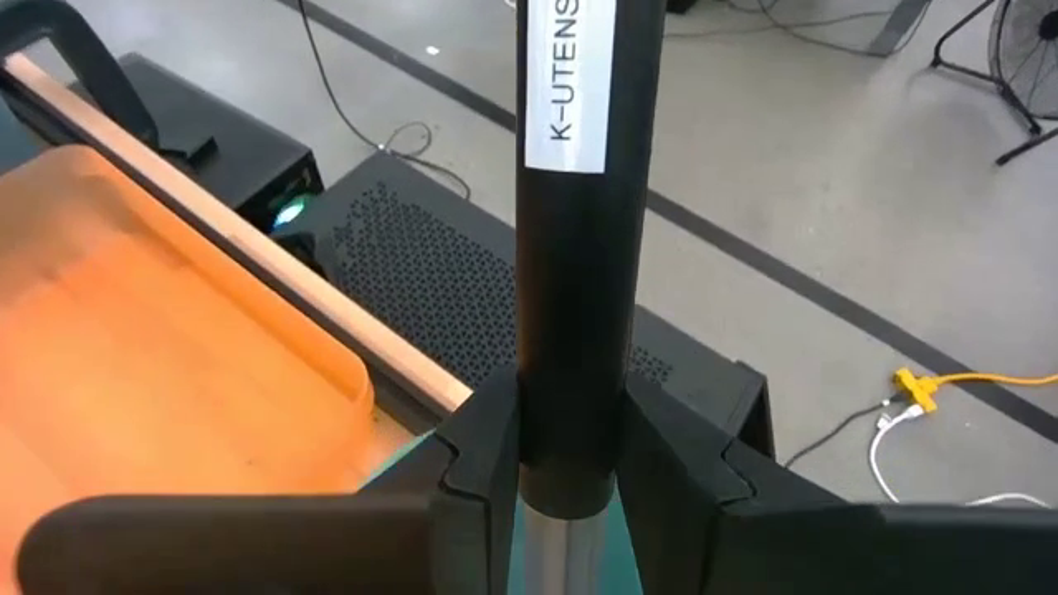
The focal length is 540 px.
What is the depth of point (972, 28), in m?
2.05
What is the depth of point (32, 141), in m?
0.35
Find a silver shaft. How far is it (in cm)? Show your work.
Pixel: (564, 542)
Edges: (526, 550), (600, 550)
Apparent size = 600 − 526 = 74 px
Real size ≈ 1.5 cm
Depth = focal length × real size / apparent size = 540 × 1.5 / 74 = 10.9 cm
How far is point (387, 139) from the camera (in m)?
1.61
